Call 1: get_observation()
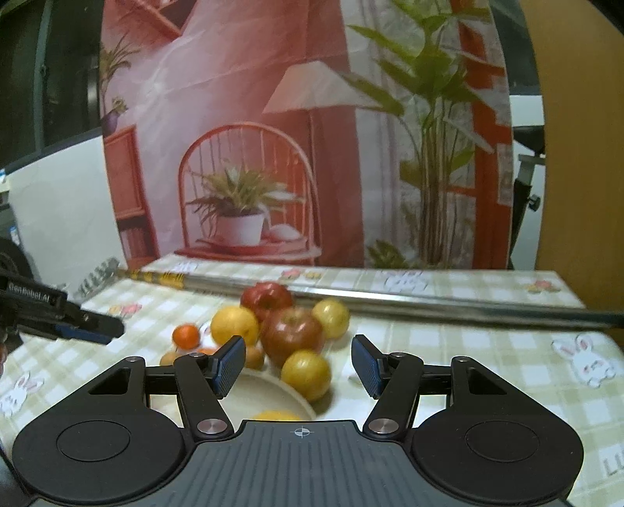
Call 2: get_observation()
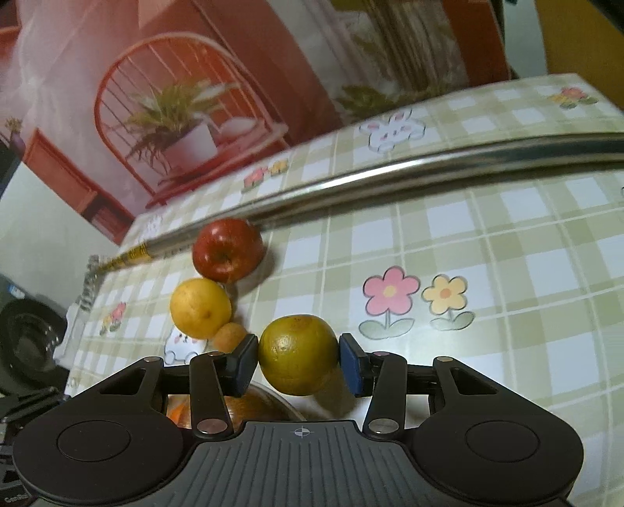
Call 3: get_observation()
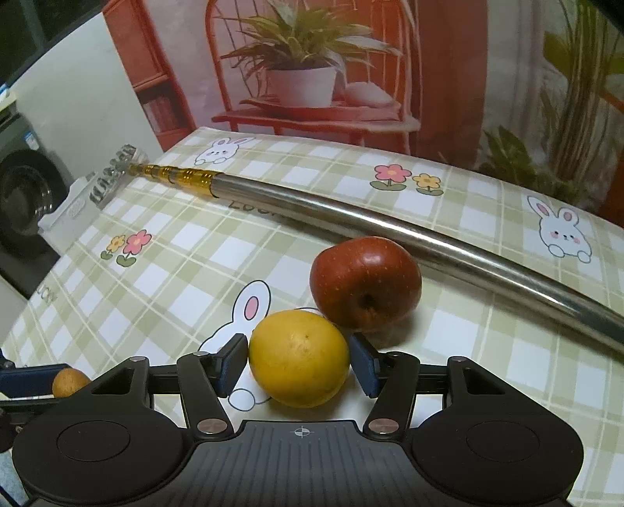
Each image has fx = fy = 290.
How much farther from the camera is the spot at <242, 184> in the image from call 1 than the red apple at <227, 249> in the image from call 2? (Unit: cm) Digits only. 49.4
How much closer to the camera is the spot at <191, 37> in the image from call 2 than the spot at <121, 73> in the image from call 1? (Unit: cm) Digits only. 29.1
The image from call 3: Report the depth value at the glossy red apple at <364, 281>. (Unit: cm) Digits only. 16.3
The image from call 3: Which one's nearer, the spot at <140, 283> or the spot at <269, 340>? spot at <269, 340>
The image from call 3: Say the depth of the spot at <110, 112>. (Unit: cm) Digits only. 90.4
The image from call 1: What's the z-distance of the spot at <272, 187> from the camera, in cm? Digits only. 73.4
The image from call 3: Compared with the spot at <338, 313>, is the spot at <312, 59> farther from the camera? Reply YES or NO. YES.
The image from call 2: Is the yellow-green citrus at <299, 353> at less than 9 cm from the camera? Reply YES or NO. NO.
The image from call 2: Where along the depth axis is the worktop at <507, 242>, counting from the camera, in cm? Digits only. 16.7
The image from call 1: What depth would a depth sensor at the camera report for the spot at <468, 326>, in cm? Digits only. 32.3
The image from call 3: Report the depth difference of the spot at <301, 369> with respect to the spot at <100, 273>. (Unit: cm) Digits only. -18.1
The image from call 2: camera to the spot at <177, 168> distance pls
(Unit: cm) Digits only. 66.1
